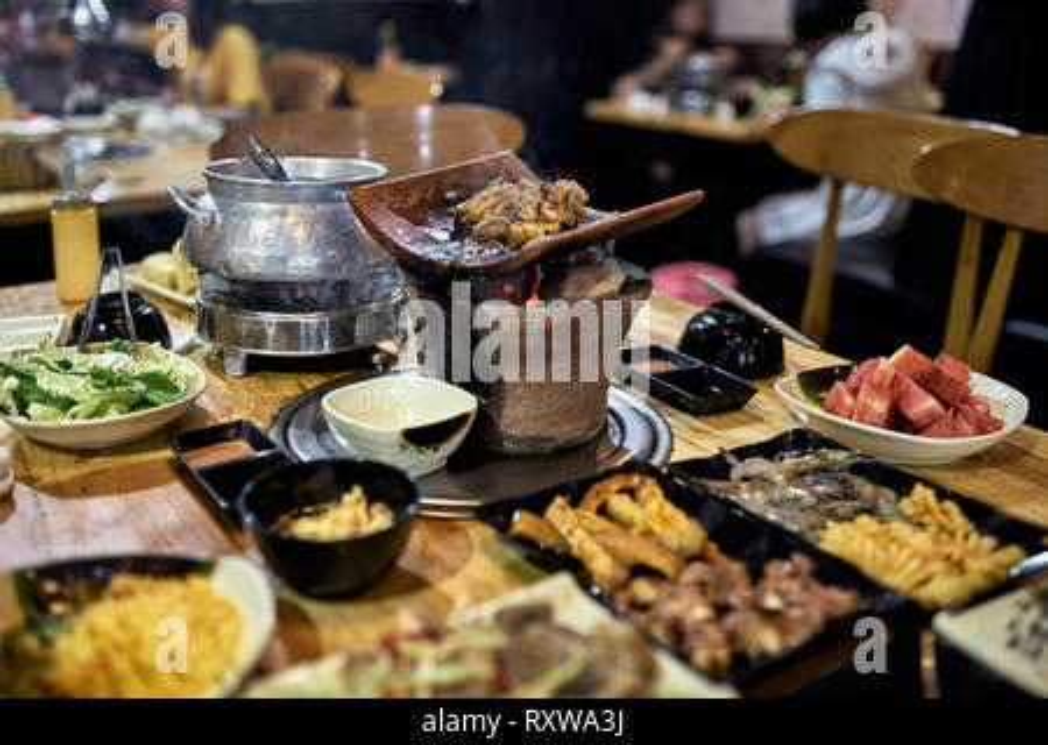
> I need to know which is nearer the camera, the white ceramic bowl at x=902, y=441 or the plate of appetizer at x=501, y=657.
The plate of appetizer.
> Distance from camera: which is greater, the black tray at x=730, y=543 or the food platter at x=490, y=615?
The black tray.
